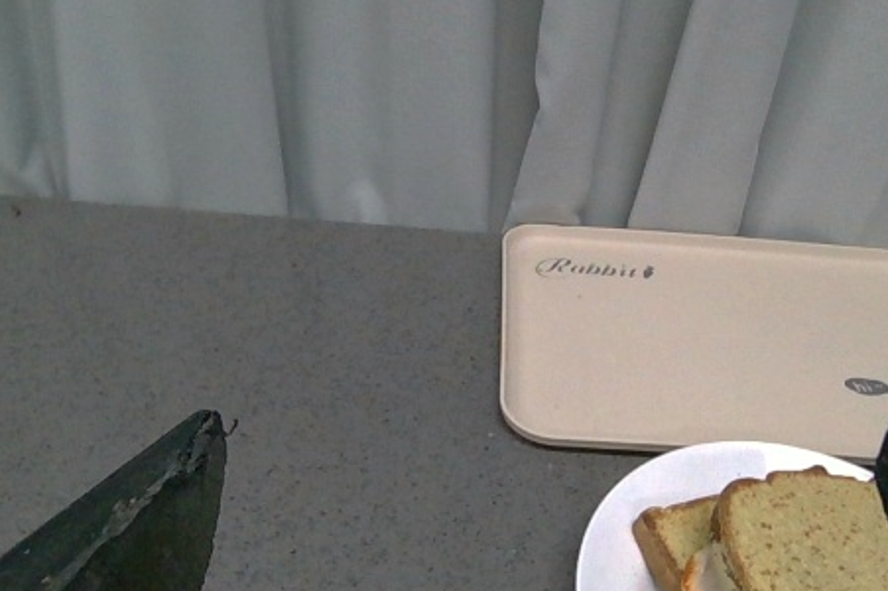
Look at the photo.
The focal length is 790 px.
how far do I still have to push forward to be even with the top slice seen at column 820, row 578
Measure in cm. about 15.1 cm
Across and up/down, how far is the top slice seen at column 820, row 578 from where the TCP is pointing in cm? right 14.0 cm, down 20.6 cm
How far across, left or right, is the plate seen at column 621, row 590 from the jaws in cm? right 6.1 cm
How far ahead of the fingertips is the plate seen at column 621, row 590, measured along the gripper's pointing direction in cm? about 17.5 cm
